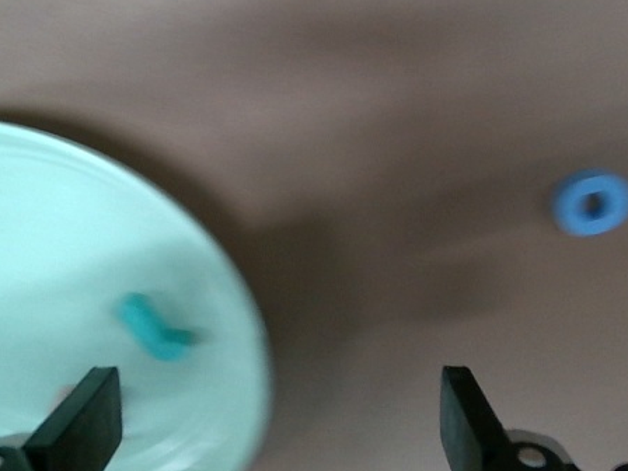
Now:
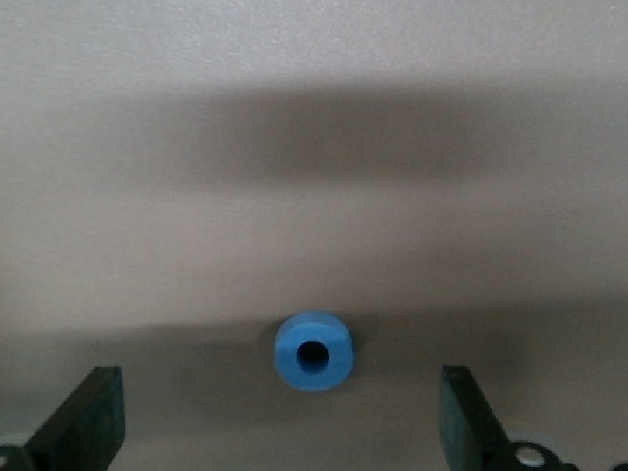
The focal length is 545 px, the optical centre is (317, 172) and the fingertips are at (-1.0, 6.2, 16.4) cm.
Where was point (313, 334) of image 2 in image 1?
[590, 187]
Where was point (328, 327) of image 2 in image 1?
[604, 177]
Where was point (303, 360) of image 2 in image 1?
[587, 209]
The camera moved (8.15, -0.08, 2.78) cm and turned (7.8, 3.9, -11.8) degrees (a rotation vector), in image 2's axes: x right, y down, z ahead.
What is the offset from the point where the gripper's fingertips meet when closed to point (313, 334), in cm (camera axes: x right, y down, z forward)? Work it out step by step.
In image 1: (590, 187)
Lens distortion: small
With the camera's turn undone = (590, 187) rotated by (-7.8, -3.9, 11.8) degrees = (534, 311)
Parallax in x = 534 − 313 = 221 px
Pixels from centre = 534 − 317 = 217 px
Depth = (focal length × move right − pixels from centre × move ahead) / parallax = (545 × 8.15 − 217 × 2.78) / 221 = (4441.75 − 603.26) / 221 = 3838.49 / 221 = 17.4 cm
Right of the camera = (x − centre x) × depth / focal length = (313 − 317) × 17.4 / 545 = -0.1 cm
Down from the camera = (y − centre y) × depth / focal length = (334 − 172) × 17.4 / 545 = 5.2 cm
From the fingertips = (right, down, depth) − fingertips = (-0.1, 5.2, 17.4) − (-1.0, 6.2, 16.4) = (0.9, -1.0, 1.0) cm
Between the fingers? maybe
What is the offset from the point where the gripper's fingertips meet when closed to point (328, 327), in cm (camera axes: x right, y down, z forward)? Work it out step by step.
In image 1: (604, 177)
Lens distortion: small
With the camera's turn undone = (604, 177) rotated by (-7.8, -3.9, 11.8) degrees = (548, 304)
Parallax in x = 548 − 328 = 220 px
Pixels from centre = 548 − 317 = 231 px
Depth = (focal length × move right − pixels from centre × move ahead) / parallax = (545 × 8.15 − 231 × 2.78) / 220 = (4441.75 − 642.18) / 220 = 3799.57 / 220 = 17.3 cm
Right of the camera = (x − centre x) × depth / focal length = (328 − 317) × 17.3 / 545 = 0.3 cm
Down from the camera = (y − centre y) × depth / focal length = (327 − 172) × 17.3 / 545 = 4.9 cm
From the fingertips = (right, down, depth) − fingertips = (0.3, 4.9, 17.3) − (-1.0, 6.2, 16.4) = (1.3, -1.3, 0.9) cm
Between the fingers? maybe
